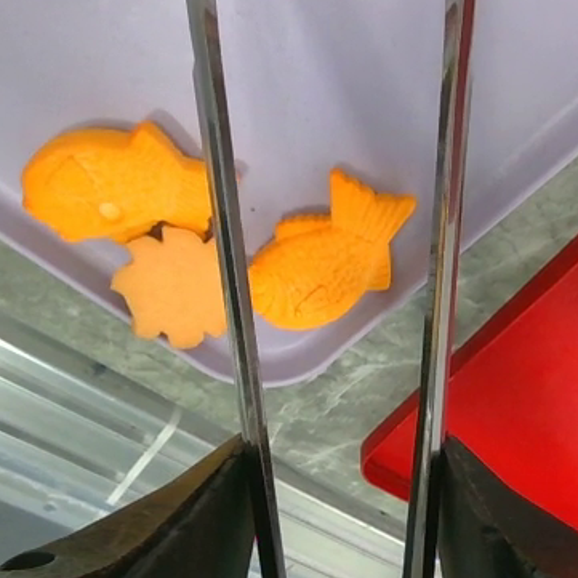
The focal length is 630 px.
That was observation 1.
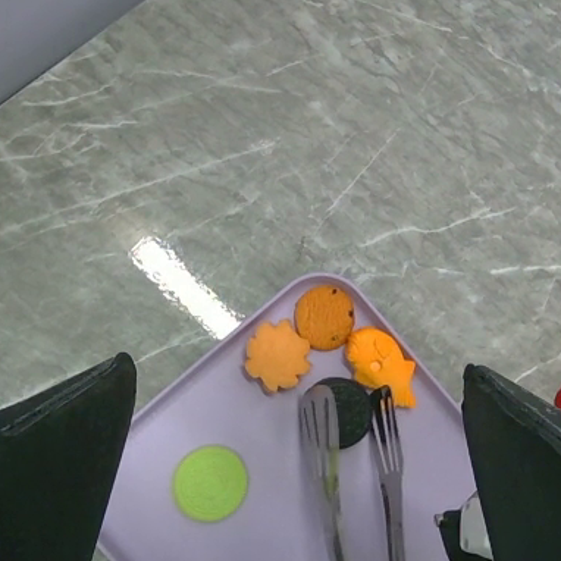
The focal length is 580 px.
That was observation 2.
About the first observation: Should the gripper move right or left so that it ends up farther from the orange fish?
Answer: right
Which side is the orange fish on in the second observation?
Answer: right
